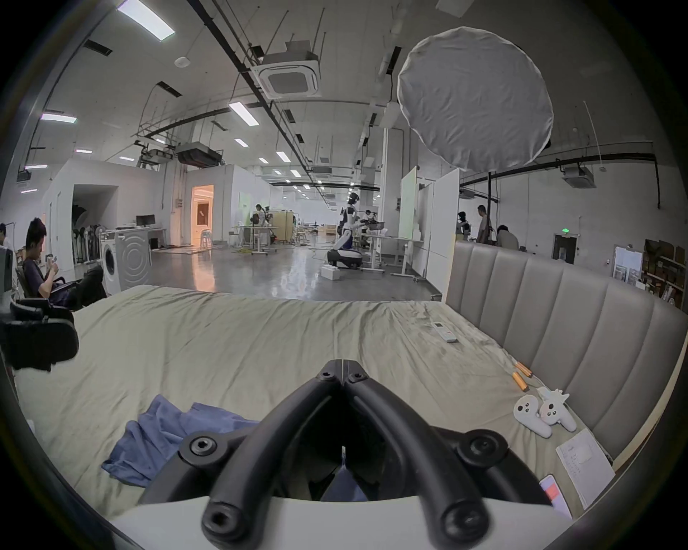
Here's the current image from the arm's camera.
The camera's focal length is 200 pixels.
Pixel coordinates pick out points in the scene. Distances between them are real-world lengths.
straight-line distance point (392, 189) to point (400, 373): 5.9 m
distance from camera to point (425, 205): 3.5 m
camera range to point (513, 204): 5.2 m
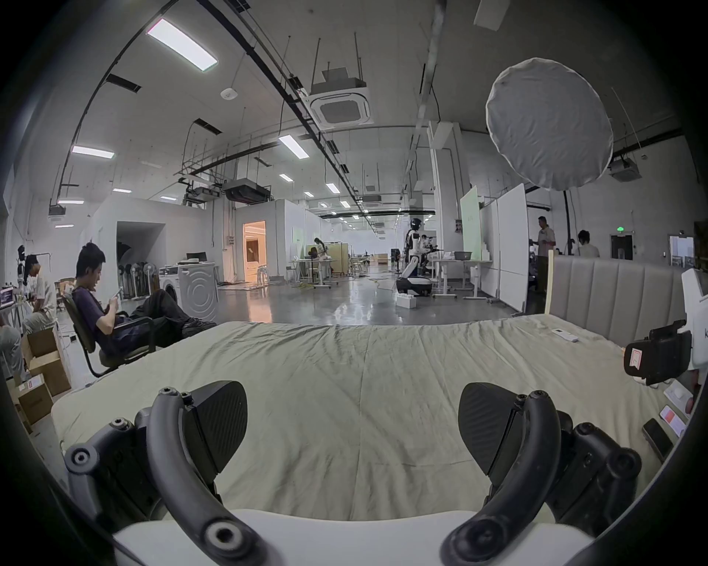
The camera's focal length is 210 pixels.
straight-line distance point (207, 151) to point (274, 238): 4.0 m
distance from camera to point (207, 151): 4.9 m
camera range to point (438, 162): 5.3 m
